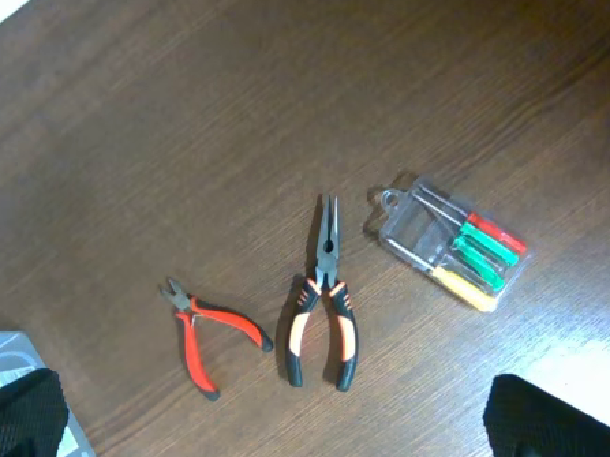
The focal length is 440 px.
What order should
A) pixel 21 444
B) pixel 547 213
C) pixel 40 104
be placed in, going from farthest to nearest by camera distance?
pixel 40 104 > pixel 547 213 > pixel 21 444

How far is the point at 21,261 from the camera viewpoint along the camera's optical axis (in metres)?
0.41

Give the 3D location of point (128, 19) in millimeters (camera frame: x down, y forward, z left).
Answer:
(-213, 440, 180)

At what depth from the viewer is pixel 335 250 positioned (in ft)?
1.28

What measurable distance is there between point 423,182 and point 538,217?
10.3 cm

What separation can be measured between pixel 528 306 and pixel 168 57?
15.97 inches

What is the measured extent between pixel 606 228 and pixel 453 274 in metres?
0.14

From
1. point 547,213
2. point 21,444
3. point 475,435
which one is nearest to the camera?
point 21,444

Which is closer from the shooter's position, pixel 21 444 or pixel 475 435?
pixel 21 444

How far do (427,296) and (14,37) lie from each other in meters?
0.49

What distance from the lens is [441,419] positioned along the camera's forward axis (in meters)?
0.38

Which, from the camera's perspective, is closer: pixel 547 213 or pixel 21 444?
pixel 21 444

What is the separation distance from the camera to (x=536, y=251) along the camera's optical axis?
0.40m

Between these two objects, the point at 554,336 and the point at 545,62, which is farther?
the point at 545,62

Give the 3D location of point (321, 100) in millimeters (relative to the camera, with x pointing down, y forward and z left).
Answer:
(-121, 422, -15)

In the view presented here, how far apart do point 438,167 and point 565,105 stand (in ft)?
0.42

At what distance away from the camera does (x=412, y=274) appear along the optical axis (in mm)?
396

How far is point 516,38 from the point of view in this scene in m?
0.43

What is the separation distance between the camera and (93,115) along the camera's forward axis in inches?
16.75

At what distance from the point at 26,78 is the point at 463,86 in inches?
17.00

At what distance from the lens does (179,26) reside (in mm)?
437

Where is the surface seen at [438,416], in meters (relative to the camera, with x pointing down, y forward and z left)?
(0.159, 0.378, -0.112)

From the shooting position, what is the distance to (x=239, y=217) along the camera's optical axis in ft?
1.34
